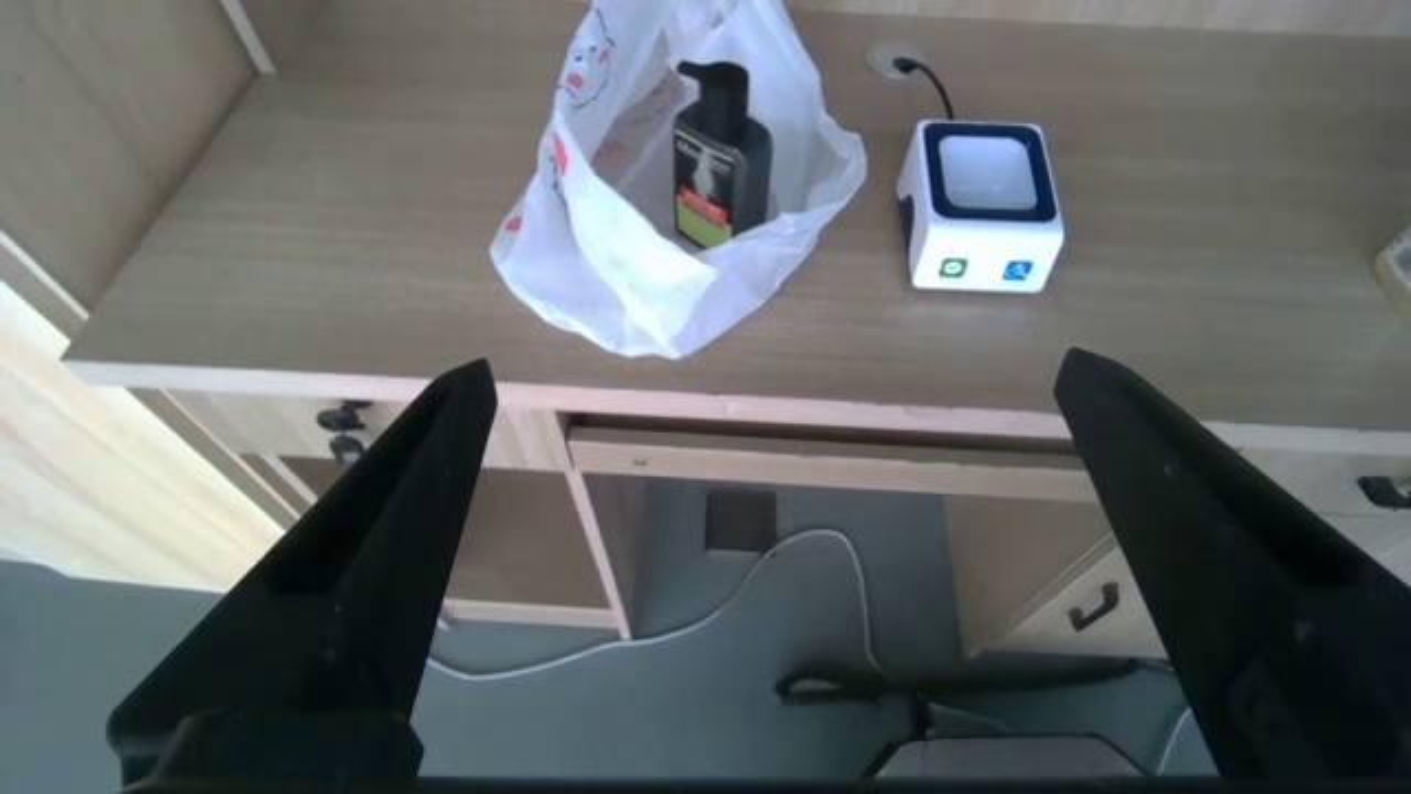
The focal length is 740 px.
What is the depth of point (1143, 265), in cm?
52.9
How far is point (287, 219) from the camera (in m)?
0.544
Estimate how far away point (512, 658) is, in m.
1.048
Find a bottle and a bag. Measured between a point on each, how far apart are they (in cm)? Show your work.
Bottle: pixel (722, 142), depth ≈ 44.4 cm
Bag: pixel (644, 294), depth ≈ 42.3 cm
Difference in the image plane ≈ 10.5 cm
Depth difference = 44.4 − 42.3 = 2.1 cm
Total distance = √(difference in the image plane² + depth difference²) = √(10.5² + 2.1²) = 10.7 cm
